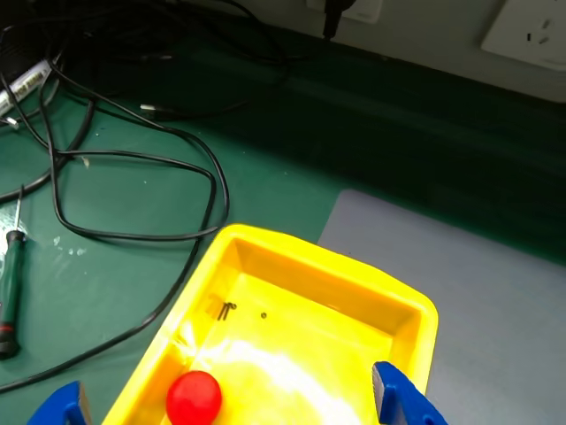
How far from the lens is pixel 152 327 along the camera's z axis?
0.226 metres

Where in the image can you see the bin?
(406, 305)

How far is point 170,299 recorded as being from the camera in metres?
0.235
